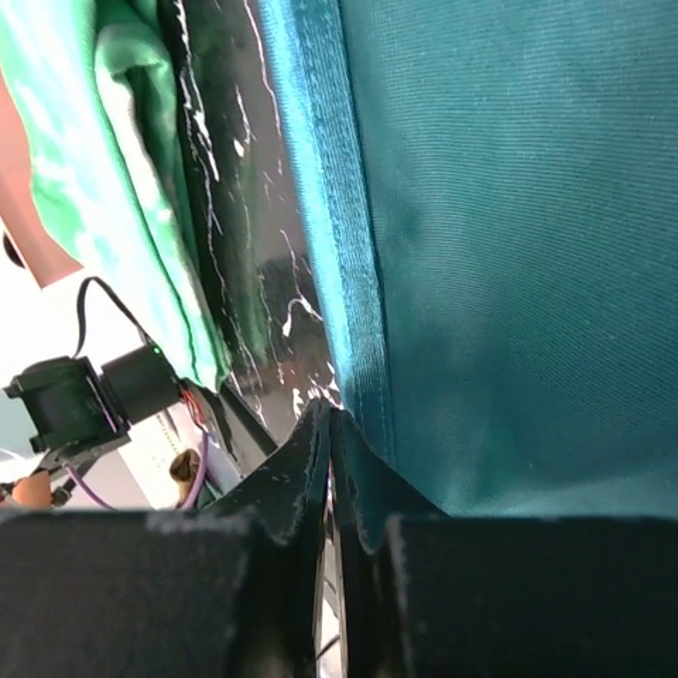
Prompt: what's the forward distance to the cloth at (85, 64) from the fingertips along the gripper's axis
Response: around 11cm

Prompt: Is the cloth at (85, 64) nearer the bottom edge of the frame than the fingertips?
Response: no

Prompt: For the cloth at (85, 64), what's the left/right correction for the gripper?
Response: left: 8cm

